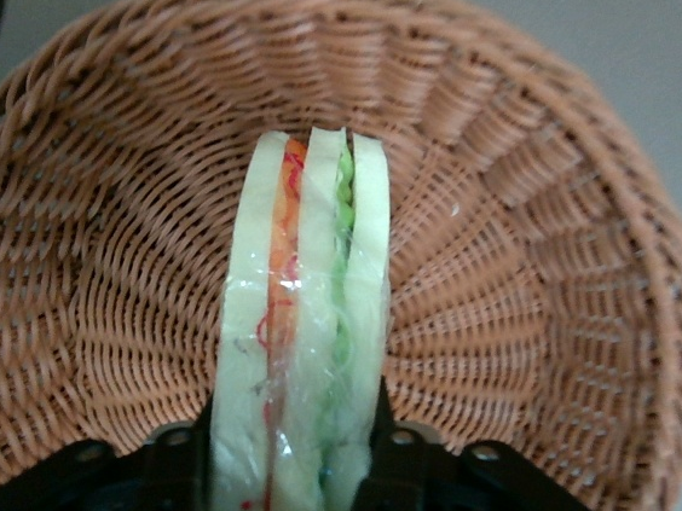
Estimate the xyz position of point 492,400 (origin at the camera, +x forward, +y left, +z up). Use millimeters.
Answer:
(212, -68, -65)

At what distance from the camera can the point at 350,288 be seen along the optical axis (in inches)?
5.63

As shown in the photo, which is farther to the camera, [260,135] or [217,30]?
[260,135]

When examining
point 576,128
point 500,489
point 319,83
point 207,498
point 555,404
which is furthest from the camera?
point 555,404

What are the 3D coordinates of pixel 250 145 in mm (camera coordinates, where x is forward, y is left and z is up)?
(195, 38, 46)

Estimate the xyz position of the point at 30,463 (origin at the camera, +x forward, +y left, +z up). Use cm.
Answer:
(20.4, 13.5, -9.1)

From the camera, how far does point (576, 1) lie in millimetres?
192

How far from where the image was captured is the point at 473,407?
0.701ft

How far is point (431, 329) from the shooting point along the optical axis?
0.207 meters

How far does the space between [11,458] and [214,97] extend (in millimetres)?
175

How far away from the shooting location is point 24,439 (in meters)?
0.204

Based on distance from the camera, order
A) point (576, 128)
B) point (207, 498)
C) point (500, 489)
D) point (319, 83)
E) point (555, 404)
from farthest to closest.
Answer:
point (555, 404), point (319, 83), point (576, 128), point (207, 498), point (500, 489)

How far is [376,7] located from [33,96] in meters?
0.116

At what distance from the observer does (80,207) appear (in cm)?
19.7

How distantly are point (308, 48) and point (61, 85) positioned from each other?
84 mm

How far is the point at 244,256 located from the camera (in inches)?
5.57

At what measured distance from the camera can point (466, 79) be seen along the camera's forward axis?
15.7 cm

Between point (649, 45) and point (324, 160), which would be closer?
point (324, 160)

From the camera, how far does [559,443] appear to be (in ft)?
0.658

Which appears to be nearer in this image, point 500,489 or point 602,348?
point 500,489

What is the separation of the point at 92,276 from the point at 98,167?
5.1cm

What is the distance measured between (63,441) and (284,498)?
5.85 inches

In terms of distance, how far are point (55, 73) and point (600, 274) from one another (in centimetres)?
20.4
